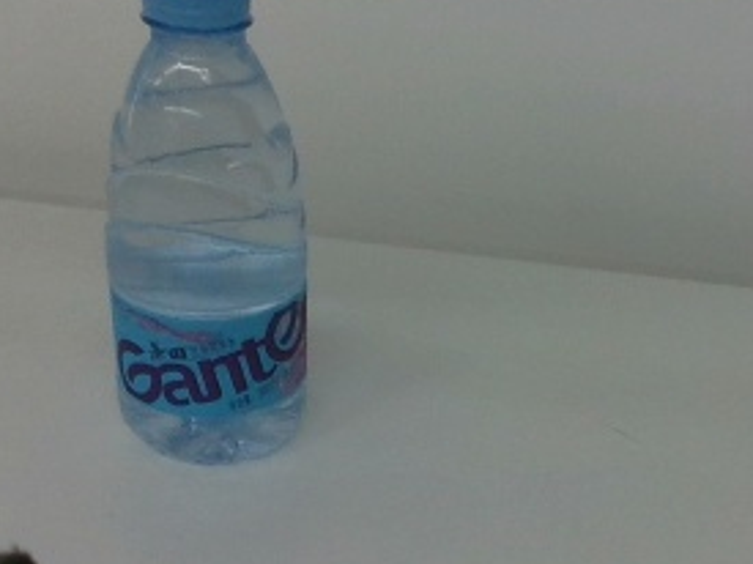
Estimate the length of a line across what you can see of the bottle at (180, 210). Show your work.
True size ≈ 6.0 cm
Edge pixels: (110, 210), (302, 210)
Size in the image = 302 - 110 = 192 px
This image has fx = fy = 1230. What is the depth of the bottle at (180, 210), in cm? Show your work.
Distance = focal length * true size / size in the image = 1230 * 6.0 / 192 = 38.4 cm
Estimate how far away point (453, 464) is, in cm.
45.1
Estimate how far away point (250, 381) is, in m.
0.404
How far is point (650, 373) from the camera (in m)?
0.525
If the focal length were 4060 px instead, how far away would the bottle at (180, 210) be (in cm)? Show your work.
Distance = focal length * true size / size in the image = 4060 * 6.0 / 192 = 126.9 cm
